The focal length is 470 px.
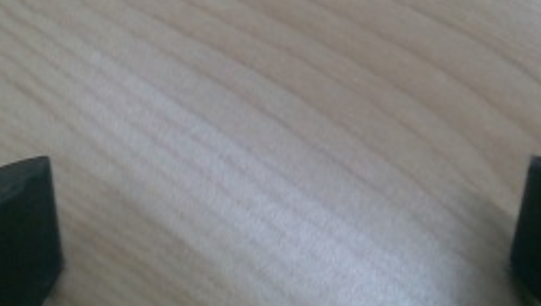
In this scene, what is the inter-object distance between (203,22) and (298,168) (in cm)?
4.8

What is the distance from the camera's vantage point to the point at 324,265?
0.097 meters

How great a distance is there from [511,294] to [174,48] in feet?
0.306

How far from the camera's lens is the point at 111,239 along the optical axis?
9.7cm

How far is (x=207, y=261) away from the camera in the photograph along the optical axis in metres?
0.096

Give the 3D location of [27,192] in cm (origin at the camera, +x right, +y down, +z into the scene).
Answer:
(-3.9, 0.6, 7.2)

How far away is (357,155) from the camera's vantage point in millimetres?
108

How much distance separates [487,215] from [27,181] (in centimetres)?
9.1

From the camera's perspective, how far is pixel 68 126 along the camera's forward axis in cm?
10.8

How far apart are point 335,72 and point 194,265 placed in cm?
5.8

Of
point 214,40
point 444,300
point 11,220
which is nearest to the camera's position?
point 11,220

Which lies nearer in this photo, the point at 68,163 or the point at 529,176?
the point at 529,176

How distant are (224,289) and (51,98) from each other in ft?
0.204

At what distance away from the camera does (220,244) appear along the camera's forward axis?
0.322 feet

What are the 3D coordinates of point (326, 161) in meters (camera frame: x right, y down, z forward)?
(0.012, 0.002, 0.107)

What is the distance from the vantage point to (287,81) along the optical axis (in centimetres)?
11.6

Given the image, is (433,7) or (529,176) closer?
(529,176)

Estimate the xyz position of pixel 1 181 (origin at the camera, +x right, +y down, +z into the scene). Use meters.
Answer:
(-0.043, 0.004, 0.072)

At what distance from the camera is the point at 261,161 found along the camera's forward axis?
10.6 centimetres

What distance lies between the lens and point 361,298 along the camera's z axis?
0.311 ft

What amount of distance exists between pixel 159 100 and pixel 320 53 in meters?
0.042

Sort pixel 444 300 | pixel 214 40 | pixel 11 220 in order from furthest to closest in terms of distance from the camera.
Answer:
pixel 214 40 > pixel 444 300 > pixel 11 220

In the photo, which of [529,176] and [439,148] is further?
[439,148]
